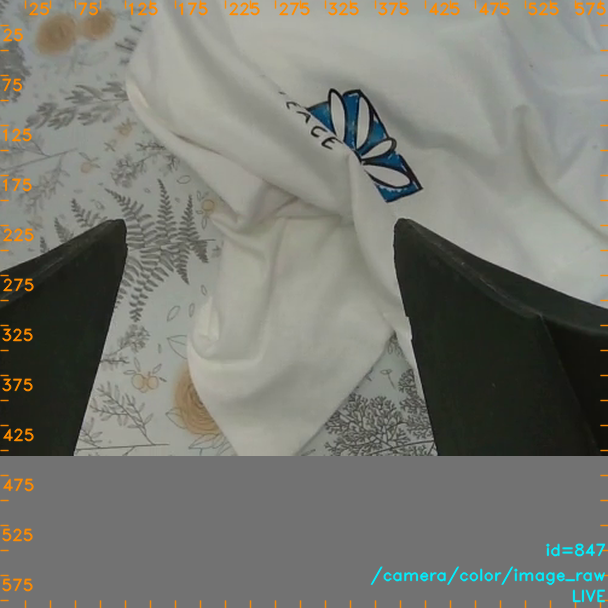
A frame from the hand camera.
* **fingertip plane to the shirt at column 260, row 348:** 0.024 m.
